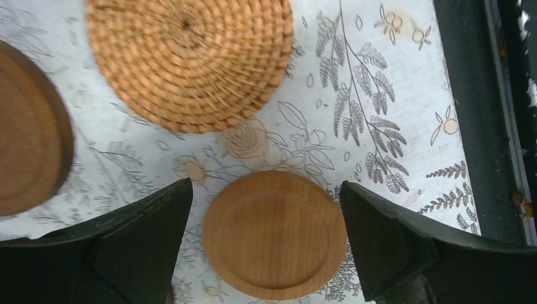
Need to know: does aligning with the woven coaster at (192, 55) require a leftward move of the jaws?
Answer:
Yes
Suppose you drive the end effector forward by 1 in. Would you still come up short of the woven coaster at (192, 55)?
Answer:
Yes
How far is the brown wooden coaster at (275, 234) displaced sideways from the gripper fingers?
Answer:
Right 0.2 in
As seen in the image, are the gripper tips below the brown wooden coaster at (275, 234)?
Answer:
No
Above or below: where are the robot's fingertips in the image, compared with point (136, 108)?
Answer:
Below
